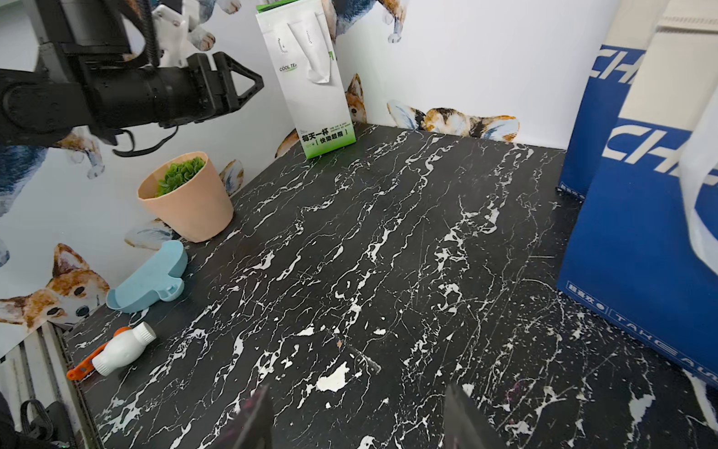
**Estimate the camera's range to the point at column 458, row 22. No need to be exact.**
0.52 m

**Which is at less depth: the point at column 287, row 75 or the point at column 658, row 375?**
the point at column 658, row 375

**Work out how much farther the point at column 226, row 89 lies from the camera than the point at column 83, row 100 does. No need to be exact.**
0.10 m

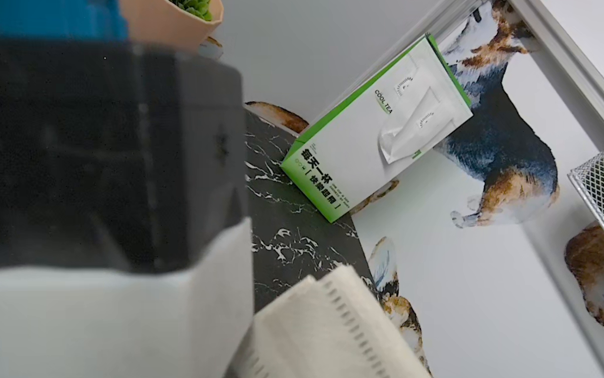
**Estimate the camera's range to the point at column 567, row 28. No need to be exact.**
0.55 m

